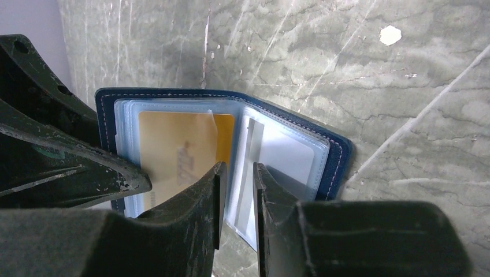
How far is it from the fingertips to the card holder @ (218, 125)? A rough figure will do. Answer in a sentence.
The gap from the gripper tips to the card holder @ (218, 125) is around 3 cm.
